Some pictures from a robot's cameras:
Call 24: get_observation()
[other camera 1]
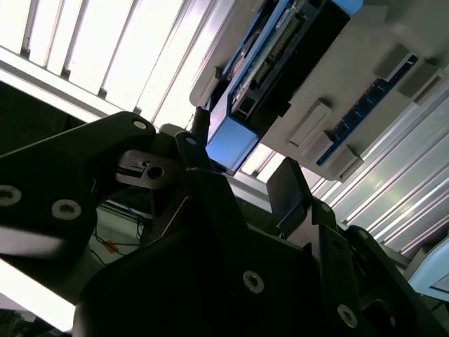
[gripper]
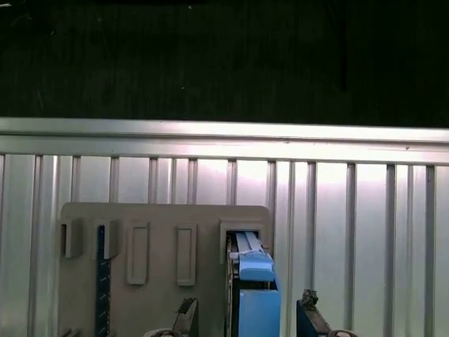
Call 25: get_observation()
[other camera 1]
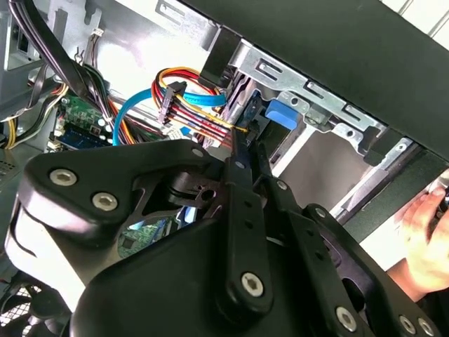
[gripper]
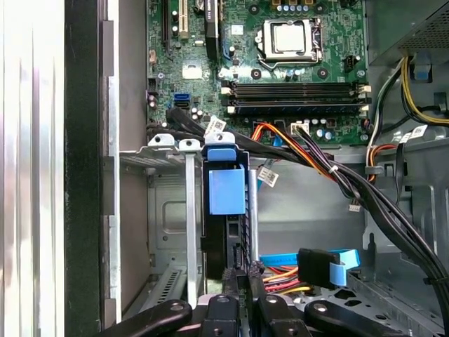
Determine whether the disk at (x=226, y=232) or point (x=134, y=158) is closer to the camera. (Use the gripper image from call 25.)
The disk at (x=226, y=232) is nearer the lens.
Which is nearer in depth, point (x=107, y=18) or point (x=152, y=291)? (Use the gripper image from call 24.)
Point (x=152, y=291), by the look of it.
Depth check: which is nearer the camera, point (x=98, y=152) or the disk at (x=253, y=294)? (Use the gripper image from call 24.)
The disk at (x=253, y=294) sits closer.
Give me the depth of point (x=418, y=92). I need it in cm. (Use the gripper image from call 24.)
I'd estimate 111.4 centimetres.
